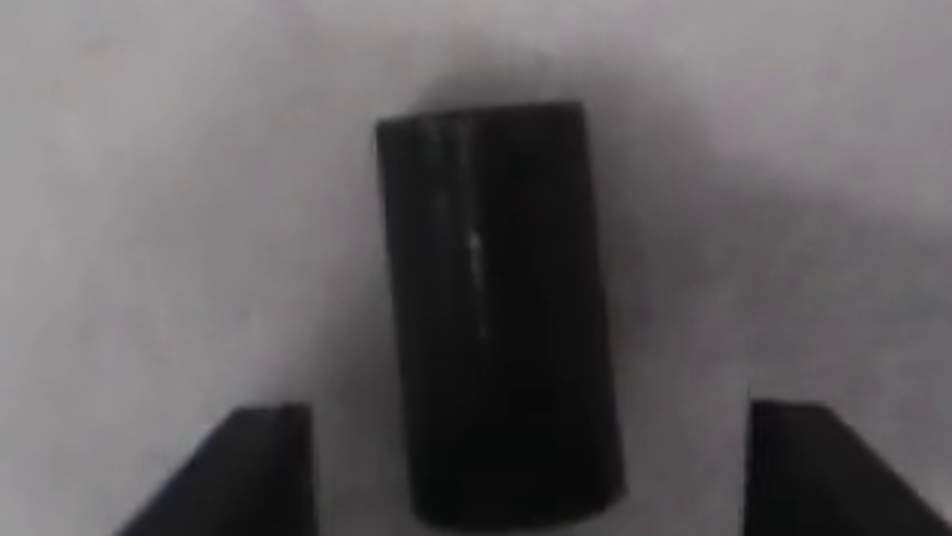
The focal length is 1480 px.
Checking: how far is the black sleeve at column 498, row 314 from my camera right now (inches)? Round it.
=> 4in
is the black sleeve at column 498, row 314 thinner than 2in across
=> yes
